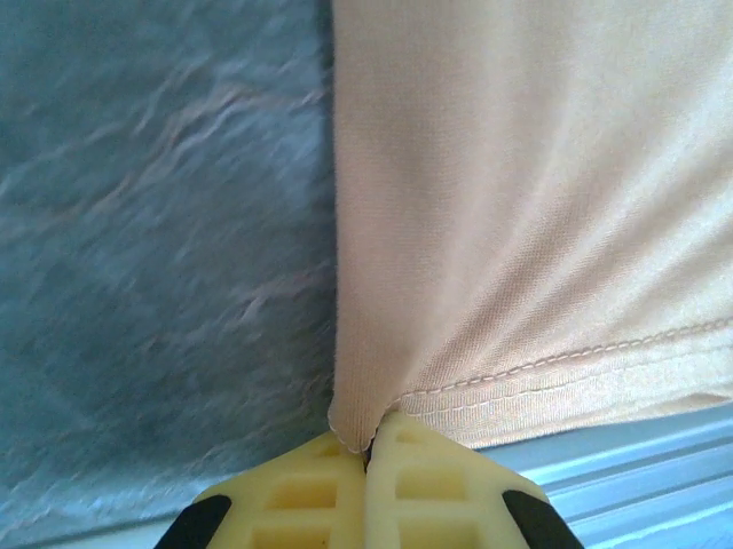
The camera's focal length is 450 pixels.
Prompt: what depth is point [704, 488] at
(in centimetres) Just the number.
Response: 20.2

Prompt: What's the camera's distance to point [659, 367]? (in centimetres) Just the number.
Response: 11.6

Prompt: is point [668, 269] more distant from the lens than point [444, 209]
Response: Yep.

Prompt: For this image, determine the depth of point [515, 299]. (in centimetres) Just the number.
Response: 8.5

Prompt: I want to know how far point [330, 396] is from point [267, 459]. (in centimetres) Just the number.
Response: 2.1

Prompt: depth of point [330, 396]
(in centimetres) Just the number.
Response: 9.0

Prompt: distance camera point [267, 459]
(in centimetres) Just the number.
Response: 9.5

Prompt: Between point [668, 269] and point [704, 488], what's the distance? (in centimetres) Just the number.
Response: 17.0

